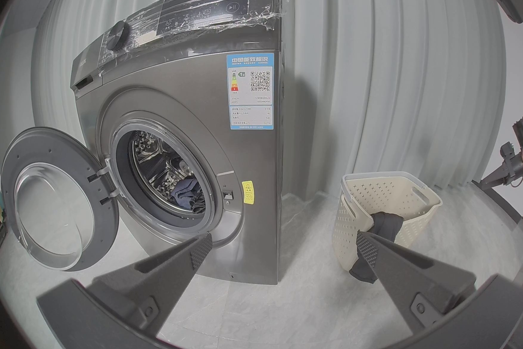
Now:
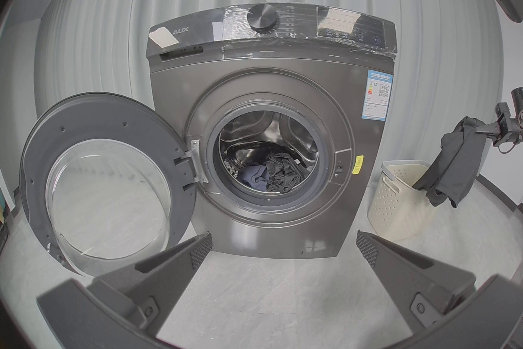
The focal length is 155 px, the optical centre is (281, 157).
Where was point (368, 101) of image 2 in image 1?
[234, 102]
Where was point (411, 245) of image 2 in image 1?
hidden
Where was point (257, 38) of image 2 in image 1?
[115, 58]
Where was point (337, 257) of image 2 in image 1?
[278, 285]
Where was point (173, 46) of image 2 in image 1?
[79, 77]
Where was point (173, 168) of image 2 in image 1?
[89, 185]
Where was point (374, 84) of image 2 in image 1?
[240, 75]
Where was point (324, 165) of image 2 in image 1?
[206, 191]
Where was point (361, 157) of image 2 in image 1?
[248, 183]
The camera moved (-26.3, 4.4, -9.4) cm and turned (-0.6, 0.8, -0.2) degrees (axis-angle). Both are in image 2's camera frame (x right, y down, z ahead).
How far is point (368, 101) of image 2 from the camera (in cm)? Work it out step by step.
Same point in image 1: (234, 102)
Lens distortion: too large to triangulate
Estimated depth ~ 30.6 cm
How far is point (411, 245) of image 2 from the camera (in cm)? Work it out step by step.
Same point in image 1: hidden, so can't triangulate
Estimated depth ~ 58.8 cm
